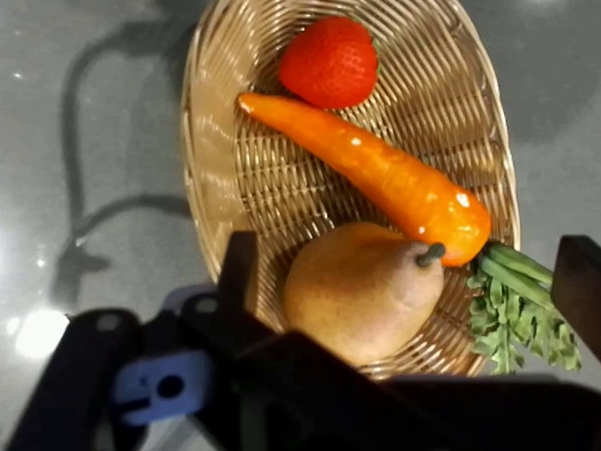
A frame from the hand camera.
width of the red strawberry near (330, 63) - 4.6 cm
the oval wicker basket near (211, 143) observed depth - 25.2 cm
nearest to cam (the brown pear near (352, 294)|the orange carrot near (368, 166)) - the brown pear
